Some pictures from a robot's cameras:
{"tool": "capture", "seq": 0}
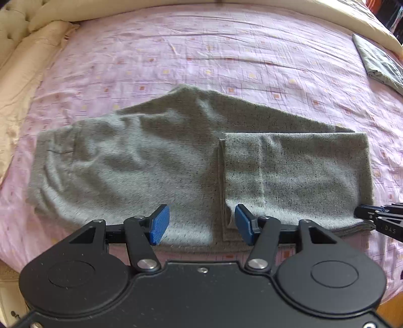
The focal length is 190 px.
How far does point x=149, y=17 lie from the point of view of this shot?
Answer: About 43.9 centimeters.
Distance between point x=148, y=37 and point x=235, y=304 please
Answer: About 52.4 centimeters.
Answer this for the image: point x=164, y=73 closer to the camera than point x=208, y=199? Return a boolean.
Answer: False
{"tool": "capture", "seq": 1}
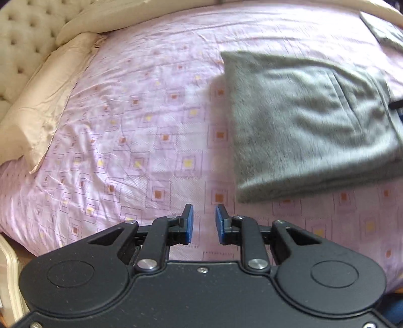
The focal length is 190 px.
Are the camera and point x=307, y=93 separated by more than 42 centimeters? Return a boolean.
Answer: False
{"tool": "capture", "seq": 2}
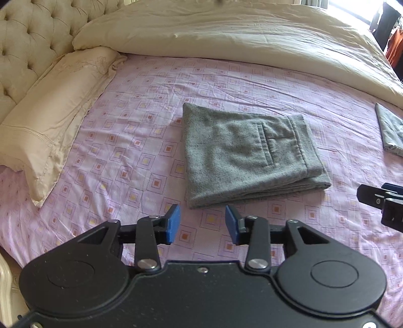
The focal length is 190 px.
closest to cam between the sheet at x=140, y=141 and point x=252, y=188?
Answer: Point x=252, y=188.
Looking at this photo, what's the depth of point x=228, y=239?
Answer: About 31.8 centimeters.
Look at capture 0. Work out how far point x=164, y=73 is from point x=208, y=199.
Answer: About 25.2 centimeters.
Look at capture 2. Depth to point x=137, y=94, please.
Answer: About 53.8 centimeters.
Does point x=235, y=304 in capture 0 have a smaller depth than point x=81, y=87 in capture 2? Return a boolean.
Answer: True
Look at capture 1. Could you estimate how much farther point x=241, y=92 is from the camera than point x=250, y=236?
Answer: About 16.7 centimeters.
